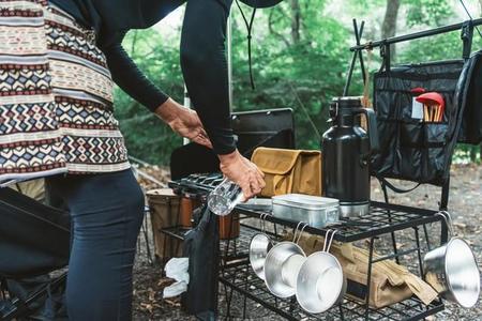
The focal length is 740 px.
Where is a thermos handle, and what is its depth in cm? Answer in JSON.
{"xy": [372, 130], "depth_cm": 175.3}
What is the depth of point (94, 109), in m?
1.314
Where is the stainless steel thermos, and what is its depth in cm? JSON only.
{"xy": [349, 155], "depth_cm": 176.3}
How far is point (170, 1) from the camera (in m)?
1.394
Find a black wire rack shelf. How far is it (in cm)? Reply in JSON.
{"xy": [362, 225], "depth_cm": 167.2}
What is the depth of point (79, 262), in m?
1.313
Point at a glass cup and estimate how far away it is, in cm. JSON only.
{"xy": [224, 198], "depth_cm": 170.7}
